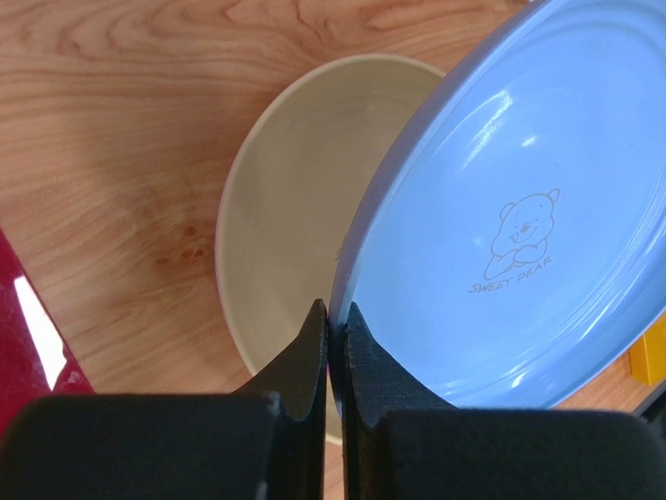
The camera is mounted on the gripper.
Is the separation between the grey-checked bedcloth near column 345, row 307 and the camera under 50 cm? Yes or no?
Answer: No grey-checked bedcloth in this image.
Give the pixel coordinates of a cream-tan plate.
Answer: column 305, row 198
Depth order question: does the spot at pixel column 661, row 403 come after the light blue plate near column 556, row 187 going away from the camera? Yes or no?
Answer: Yes.
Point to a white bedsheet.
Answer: No white bedsheet visible.
